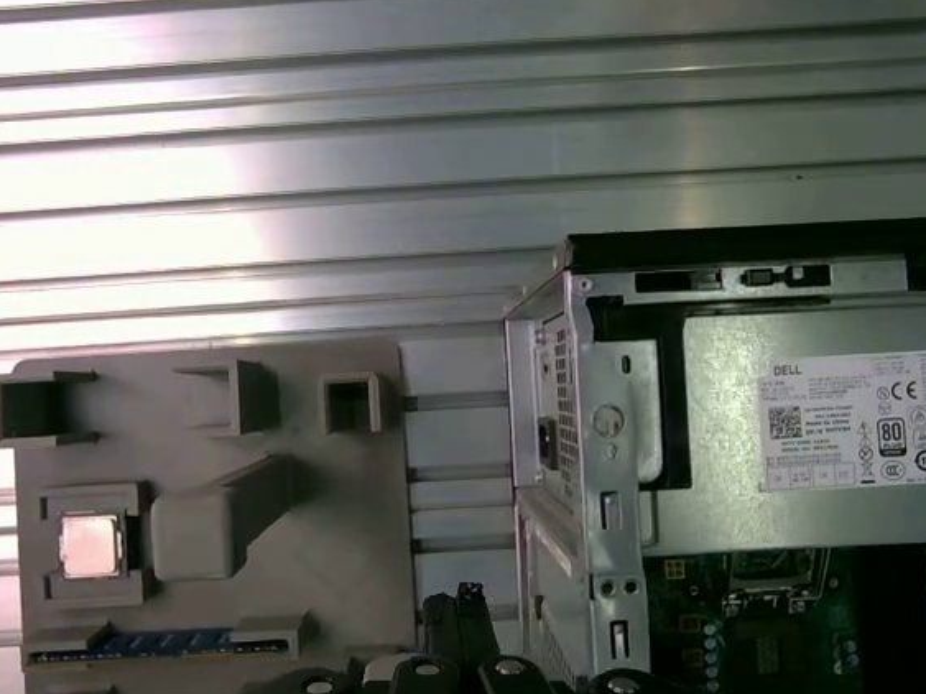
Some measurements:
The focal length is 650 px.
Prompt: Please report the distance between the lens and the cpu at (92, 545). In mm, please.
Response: 347 millimetres.

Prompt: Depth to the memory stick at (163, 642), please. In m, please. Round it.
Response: 0.34 metres.

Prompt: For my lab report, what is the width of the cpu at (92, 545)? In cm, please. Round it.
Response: 3 centimetres.

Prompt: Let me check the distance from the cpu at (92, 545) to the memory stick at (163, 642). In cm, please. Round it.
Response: 6 centimetres.

